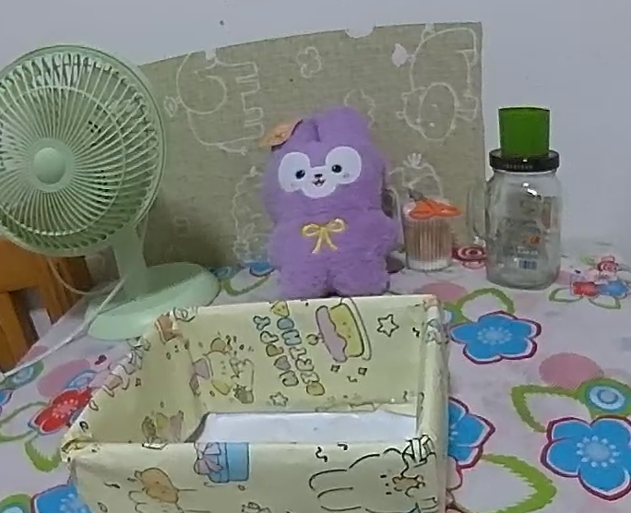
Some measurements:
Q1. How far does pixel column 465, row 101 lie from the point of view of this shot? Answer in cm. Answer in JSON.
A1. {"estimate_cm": 65.4}

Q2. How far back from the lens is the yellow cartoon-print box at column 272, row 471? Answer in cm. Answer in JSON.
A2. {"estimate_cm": 24.2}

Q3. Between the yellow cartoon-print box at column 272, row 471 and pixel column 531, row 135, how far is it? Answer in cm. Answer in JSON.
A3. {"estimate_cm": 42.6}

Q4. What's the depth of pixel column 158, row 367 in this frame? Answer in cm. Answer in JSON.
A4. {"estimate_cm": 37.8}

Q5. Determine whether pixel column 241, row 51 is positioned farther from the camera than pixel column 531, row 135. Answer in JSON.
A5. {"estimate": true}

